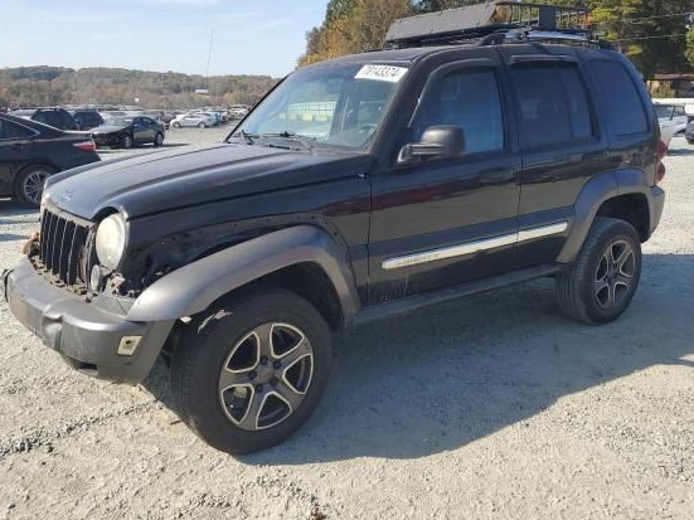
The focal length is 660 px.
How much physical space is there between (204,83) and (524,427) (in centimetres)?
542

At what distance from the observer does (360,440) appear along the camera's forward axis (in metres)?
3.45

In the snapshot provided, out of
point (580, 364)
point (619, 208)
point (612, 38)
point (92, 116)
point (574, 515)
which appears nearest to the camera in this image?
point (574, 515)

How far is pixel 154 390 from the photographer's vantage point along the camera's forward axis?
3924 mm

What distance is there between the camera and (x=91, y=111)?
27.9 meters

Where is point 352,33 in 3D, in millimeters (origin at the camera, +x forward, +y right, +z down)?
(54121, 405, -18516)

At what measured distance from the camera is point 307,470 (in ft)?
10.5

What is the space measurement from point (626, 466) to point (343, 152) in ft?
7.07

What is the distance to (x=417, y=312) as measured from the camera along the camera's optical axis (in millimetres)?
5360

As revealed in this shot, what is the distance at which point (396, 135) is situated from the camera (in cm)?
377

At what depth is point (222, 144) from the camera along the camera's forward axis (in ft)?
14.6

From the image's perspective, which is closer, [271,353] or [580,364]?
[271,353]

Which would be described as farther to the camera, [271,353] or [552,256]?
[552,256]

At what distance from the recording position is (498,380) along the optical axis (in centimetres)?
415

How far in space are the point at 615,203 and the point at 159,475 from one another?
13.1 ft

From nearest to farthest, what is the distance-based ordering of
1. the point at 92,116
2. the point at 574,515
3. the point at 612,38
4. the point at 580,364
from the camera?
1. the point at 574,515
2. the point at 580,364
3. the point at 92,116
4. the point at 612,38

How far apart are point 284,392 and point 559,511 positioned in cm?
139

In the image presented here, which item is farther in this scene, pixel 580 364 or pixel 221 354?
pixel 580 364

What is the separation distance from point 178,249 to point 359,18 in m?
54.2

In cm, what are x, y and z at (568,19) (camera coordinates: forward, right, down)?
(679, 225, -244)

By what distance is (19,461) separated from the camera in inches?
126

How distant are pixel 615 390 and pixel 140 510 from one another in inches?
109

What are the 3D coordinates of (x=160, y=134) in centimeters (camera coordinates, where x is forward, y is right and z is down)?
(2741, -776, -524)
